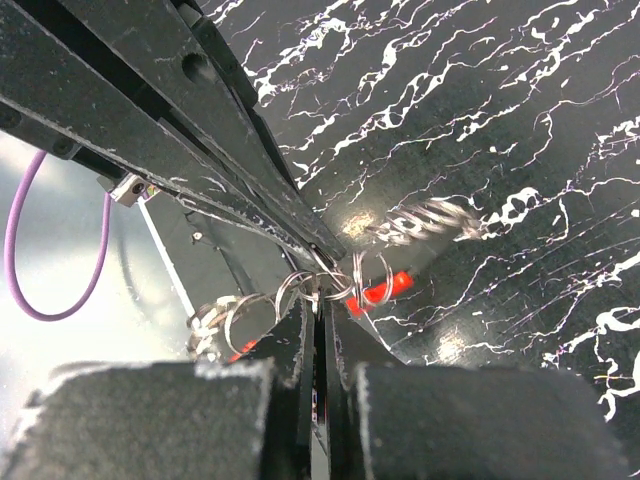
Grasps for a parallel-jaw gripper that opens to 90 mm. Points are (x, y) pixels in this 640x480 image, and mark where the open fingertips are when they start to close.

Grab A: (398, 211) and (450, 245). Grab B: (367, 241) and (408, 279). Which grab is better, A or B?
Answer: A

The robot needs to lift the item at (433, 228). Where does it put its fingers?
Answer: [[403, 209], [443, 248]]

